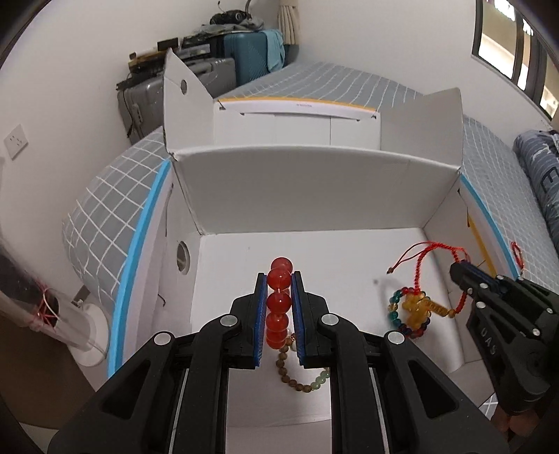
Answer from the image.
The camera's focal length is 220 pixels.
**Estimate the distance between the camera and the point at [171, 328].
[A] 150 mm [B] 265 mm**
A

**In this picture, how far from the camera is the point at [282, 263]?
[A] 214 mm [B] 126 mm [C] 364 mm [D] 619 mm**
B

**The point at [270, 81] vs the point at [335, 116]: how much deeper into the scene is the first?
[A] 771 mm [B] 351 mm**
B

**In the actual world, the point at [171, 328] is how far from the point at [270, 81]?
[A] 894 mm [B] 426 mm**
A

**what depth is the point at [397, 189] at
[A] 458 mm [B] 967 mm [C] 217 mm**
C

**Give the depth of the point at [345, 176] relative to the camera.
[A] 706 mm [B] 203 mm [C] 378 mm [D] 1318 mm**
B

